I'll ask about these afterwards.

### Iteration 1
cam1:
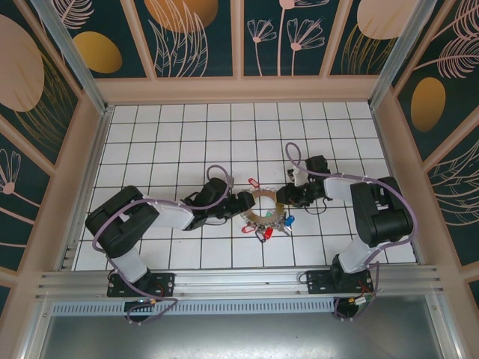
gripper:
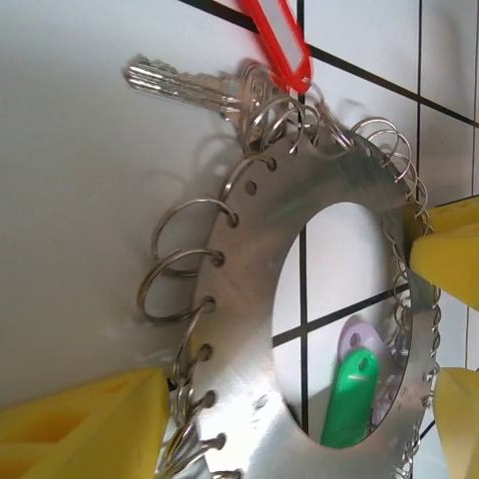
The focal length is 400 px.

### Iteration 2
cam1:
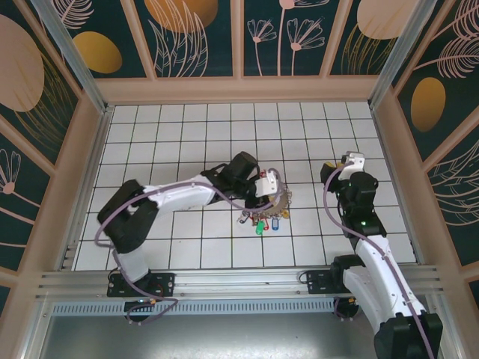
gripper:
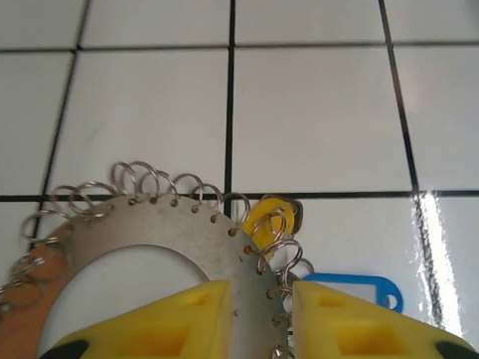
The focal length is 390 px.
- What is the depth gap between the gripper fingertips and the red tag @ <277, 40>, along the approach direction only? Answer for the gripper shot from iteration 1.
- Approx. 6.4 cm.
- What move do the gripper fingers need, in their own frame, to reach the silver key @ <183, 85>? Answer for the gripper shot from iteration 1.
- Left 3.0 cm, up 6.3 cm, forward 3.9 cm.
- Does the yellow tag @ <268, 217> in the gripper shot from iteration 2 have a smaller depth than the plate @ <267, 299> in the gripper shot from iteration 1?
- No.
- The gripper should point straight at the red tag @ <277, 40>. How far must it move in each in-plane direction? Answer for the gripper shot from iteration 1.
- Left 0.7 cm, up 7.4 cm.
